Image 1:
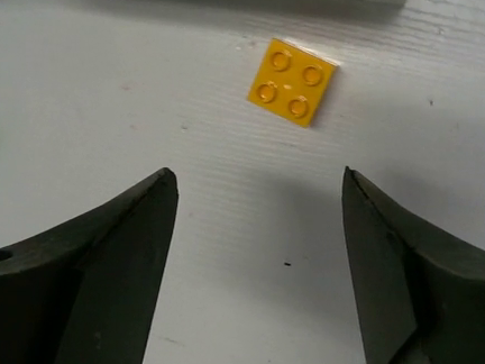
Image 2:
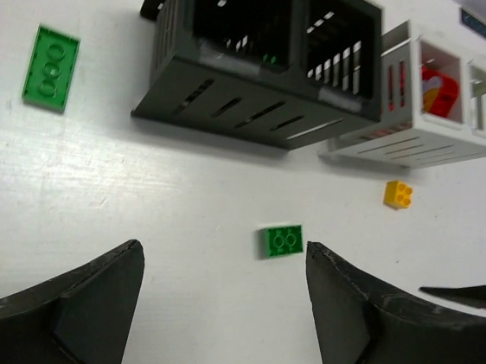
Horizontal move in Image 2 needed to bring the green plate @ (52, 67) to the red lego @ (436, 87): right.
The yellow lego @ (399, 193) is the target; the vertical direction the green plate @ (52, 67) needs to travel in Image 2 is down.
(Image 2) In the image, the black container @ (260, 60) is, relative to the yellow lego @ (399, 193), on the left.
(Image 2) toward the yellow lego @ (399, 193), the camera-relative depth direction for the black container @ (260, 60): farther
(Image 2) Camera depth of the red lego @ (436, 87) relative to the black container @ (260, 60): farther.
